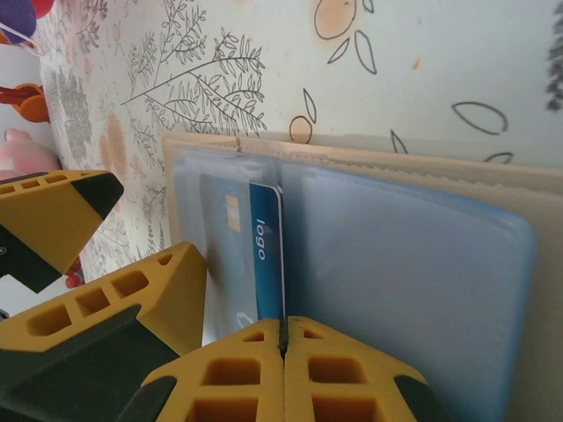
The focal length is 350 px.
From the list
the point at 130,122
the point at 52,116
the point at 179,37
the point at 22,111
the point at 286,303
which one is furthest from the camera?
the point at 22,111

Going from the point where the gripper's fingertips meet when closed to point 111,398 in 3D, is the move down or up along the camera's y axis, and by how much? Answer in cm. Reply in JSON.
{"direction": "down", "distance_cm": 2.1}

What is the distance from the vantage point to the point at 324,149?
8.9 cm

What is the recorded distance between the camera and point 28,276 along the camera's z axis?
0.186 meters

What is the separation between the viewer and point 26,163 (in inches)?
18.94

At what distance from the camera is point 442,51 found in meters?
0.062

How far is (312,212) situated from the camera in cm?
9.1

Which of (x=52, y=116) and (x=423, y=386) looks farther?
(x=52, y=116)

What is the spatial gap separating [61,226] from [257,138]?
0.139 m

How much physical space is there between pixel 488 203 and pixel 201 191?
4.31 inches

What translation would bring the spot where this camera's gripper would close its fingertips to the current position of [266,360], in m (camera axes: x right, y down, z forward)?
(-0.004, -0.004, -0.025)

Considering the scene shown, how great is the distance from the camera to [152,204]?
0.210m

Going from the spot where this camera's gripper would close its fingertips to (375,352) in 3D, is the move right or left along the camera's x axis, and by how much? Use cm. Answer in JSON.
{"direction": "right", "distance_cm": 1.9}

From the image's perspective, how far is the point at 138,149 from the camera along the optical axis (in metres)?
0.210

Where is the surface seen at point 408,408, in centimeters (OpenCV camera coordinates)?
(2.0, 3.1, 5.4)

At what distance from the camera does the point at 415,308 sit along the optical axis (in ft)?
0.236

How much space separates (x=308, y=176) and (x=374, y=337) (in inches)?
1.69

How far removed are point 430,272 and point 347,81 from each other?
0.046m

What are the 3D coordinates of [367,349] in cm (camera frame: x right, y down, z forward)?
(1.8, 2.9, 7.3)

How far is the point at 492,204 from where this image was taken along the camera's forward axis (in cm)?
6.1

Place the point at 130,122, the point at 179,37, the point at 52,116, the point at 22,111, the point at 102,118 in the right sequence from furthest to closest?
the point at 22,111
the point at 52,116
the point at 102,118
the point at 130,122
the point at 179,37

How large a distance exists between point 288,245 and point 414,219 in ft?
0.137

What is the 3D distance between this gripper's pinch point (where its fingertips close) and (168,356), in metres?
0.043

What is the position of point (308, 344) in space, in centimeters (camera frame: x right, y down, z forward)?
(0.6, 2.9, 7.6)

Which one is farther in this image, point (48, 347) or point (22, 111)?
point (22, 111)

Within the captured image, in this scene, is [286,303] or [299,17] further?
[286,303]

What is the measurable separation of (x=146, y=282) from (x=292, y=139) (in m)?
0.069
